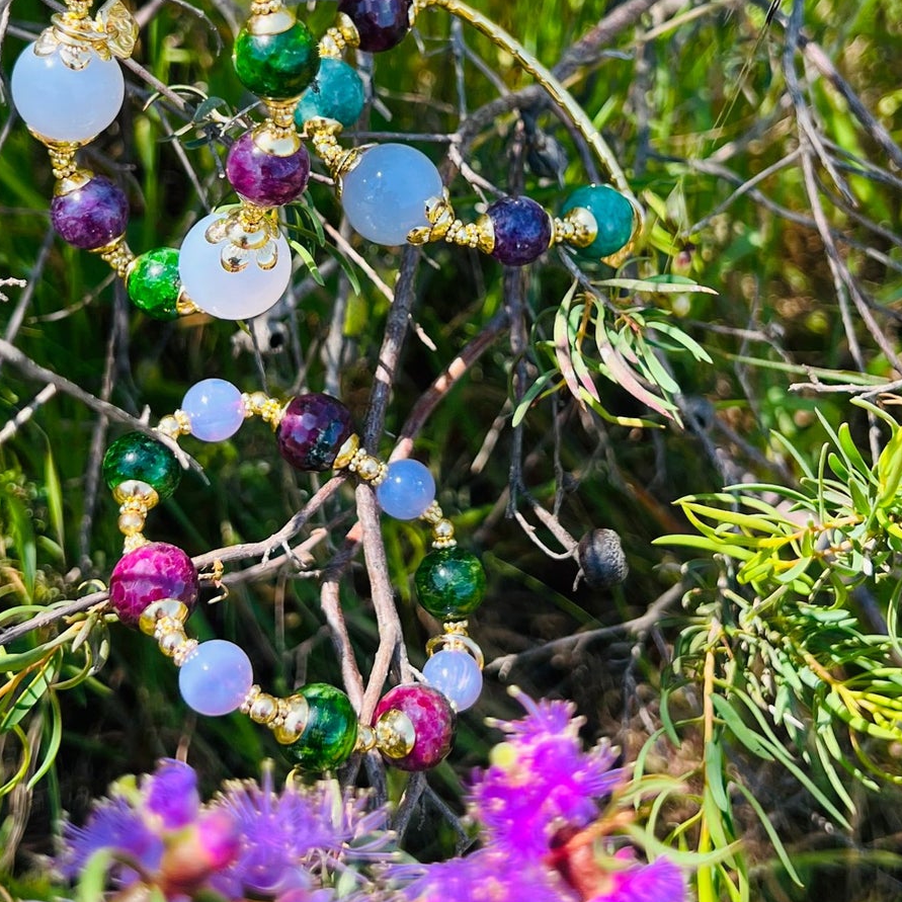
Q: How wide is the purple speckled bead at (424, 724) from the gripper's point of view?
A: 0.012 meters
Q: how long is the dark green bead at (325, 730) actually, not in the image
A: 0.013 meters
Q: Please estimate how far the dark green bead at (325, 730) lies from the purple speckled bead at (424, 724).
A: 0.015 meters
